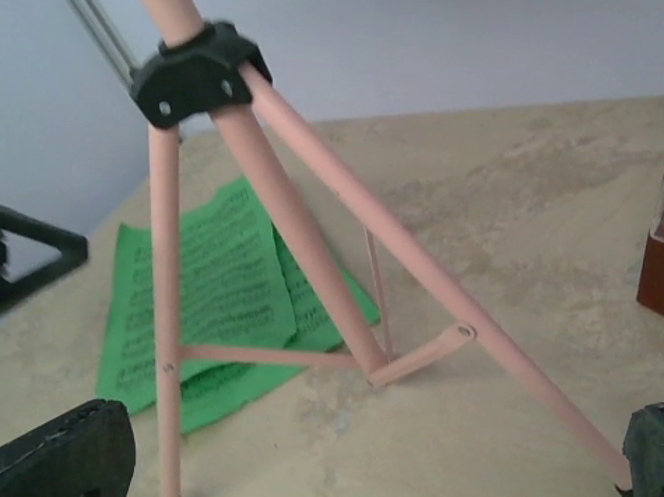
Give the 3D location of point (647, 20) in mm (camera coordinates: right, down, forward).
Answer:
(306, -222, 502)

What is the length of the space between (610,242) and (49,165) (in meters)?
0.74

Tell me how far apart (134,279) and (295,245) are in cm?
42.3

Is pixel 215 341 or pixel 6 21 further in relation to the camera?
pixel 6 21

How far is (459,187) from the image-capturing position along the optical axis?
1.844ft

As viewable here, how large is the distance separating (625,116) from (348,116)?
364 millimetres

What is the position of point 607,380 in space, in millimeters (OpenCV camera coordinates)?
(184, 89, 352)

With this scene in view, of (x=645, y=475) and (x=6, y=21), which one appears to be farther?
(x=6, y=21)

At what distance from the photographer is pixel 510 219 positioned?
499mm

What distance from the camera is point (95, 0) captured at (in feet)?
2.69

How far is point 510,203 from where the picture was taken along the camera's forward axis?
515 mm

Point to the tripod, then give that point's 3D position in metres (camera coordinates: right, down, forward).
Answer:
[298, 233], at (-0.018, -0.008, 0.298)

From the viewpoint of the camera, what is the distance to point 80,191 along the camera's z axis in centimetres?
85.0

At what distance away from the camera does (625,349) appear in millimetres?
363

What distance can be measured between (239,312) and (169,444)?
207 mm

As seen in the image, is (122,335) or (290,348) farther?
(122,335)

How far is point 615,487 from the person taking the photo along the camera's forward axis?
0.30m

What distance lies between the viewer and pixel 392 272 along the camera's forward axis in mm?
510
